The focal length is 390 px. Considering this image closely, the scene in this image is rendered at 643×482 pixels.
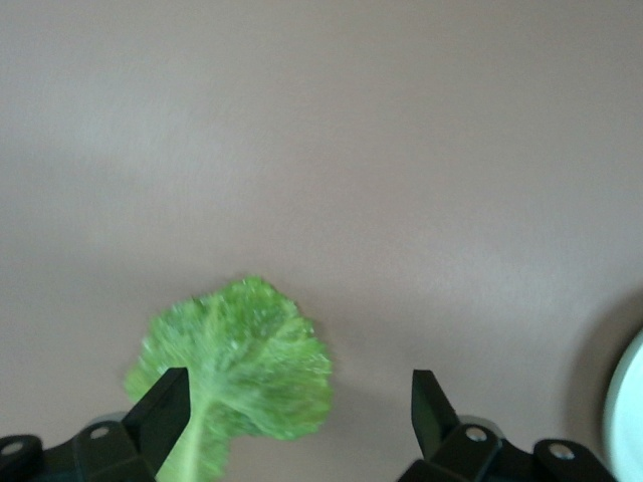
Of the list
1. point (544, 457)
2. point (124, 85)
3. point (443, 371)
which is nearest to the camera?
point (544, 457)

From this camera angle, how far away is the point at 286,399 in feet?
0.825

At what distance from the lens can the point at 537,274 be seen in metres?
0.288

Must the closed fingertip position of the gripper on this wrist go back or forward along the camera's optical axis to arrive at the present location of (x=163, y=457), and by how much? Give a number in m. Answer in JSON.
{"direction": "back", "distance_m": 0.034}

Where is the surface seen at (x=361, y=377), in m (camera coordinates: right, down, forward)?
(0.026, 0.094, 0.278)

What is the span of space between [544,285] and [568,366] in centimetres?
6.5

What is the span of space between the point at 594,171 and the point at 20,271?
411 millimetres

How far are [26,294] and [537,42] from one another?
39.7 centimetres

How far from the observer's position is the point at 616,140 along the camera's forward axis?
290 millimetres

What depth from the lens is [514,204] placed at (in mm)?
285

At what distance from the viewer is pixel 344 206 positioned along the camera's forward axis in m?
0.273

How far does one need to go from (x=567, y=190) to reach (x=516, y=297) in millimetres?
89

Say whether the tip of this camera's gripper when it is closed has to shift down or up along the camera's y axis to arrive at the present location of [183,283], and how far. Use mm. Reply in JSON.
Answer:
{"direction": "up", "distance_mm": 36}

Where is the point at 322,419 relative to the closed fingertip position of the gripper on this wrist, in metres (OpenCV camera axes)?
(0.009, 0.050, 0.086)

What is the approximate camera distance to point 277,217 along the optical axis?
26.9cm

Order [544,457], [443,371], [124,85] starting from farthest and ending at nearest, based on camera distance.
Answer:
[443,371]
[124,85]
[544,457]

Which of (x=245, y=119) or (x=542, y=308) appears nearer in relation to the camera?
(x=245, y=119)

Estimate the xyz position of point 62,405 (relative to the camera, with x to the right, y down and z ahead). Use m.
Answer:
(-0.176, 0.108, 0.260)

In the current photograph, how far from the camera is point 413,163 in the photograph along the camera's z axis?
27.7 cm

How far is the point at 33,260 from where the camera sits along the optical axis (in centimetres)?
25.5

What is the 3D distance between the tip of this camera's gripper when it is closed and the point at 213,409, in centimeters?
11.9

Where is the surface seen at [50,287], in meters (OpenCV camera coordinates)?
(-0.182, 0.028, 0.257)

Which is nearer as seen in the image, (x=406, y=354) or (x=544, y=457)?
(x=544, y=457)

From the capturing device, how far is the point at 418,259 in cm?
27.9

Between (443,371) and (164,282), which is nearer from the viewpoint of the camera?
(164,282)

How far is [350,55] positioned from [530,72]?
13.4cm

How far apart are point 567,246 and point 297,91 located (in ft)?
0.747
